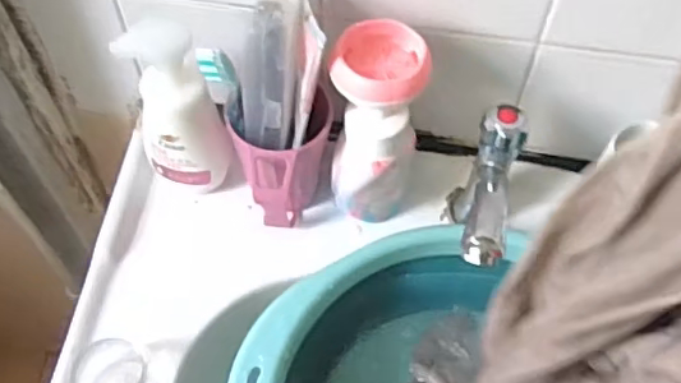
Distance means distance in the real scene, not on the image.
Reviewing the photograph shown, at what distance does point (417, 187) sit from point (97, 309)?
0.902ft

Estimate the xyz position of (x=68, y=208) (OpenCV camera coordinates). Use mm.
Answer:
(-269, 17, 726)

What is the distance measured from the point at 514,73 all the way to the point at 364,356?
251mm

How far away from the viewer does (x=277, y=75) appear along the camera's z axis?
19.13 inches

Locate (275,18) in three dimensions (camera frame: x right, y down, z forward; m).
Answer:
(-0.041, -0.109, 0.465)

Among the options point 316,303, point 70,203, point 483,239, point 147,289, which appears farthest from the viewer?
point 70,203

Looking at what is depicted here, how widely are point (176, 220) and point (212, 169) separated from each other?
61mm

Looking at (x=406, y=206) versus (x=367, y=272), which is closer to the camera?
(x=367, y=272)

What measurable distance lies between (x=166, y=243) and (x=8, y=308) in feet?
3.276

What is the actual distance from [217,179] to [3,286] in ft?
3.393

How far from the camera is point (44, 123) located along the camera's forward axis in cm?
65.2

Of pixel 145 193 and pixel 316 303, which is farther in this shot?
pixel 145 193

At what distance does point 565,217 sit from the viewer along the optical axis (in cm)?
32.5

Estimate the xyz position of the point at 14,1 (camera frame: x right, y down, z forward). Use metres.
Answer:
(-0.250, -0.145, 0.570)

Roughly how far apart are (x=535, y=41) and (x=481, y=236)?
150mm

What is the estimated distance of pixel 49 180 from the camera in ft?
2.270

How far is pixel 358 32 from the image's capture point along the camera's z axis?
494mm

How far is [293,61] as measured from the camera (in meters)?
0.484

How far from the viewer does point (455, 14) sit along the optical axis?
0.512 meters

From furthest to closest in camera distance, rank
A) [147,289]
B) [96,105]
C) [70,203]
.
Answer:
[70,203], [96,105], [147,289]

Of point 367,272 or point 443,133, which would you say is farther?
point 443,133

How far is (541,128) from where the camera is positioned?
0.579m

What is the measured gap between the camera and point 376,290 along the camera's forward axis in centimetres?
57.8
